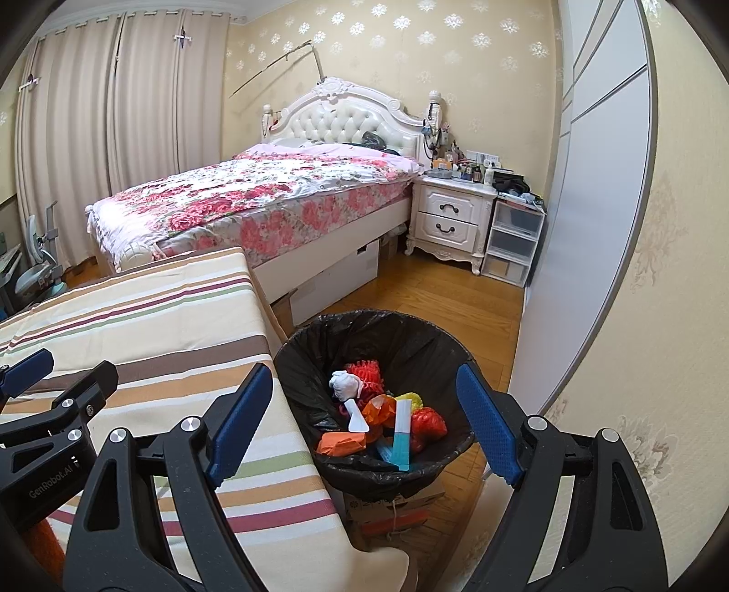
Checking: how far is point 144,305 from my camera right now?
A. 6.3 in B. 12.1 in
B
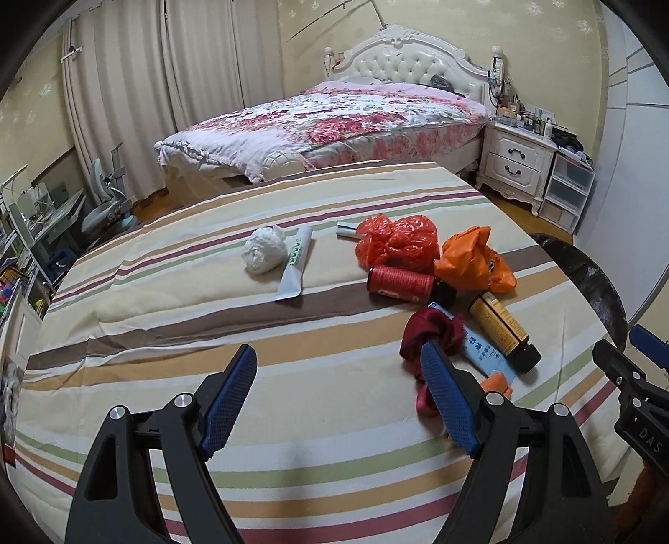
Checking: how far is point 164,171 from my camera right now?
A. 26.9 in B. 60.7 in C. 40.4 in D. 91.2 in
B
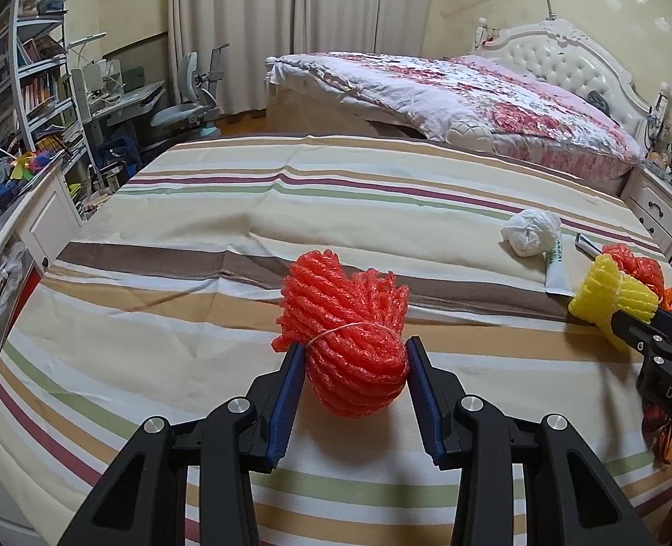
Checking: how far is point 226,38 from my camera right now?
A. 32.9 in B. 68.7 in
B
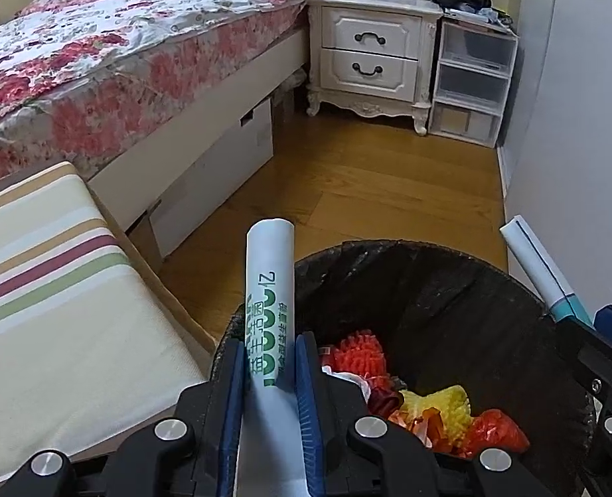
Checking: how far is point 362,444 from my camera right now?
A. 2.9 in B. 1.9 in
A
